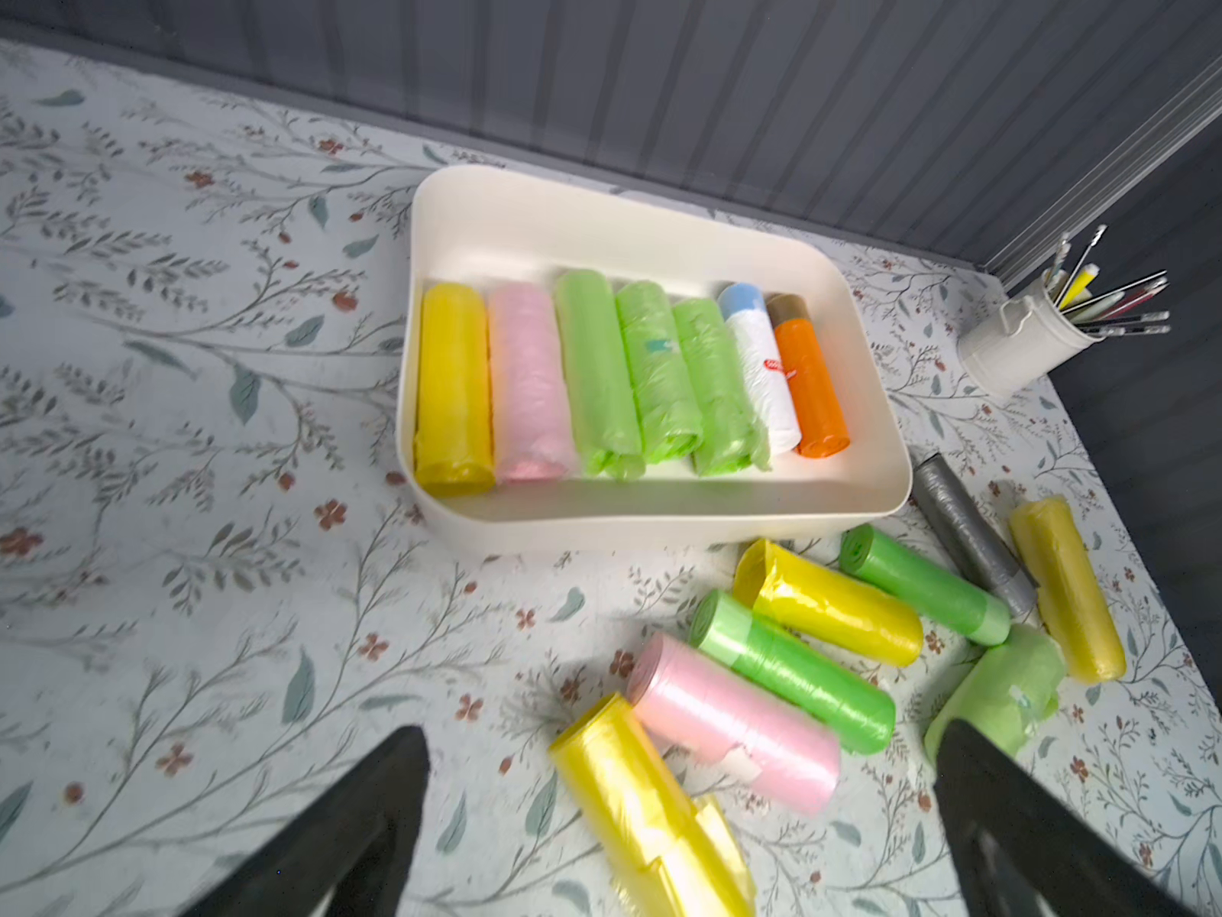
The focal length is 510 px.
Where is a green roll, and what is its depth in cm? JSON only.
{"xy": [874, 558], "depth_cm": 40.6}
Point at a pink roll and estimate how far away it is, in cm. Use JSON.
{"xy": [696, 704], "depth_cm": 29.4}
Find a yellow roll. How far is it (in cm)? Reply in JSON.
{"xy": [1048, 539], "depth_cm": 49.6}
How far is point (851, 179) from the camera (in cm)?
62.4
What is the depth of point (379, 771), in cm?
8.1
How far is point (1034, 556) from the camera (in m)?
0.50
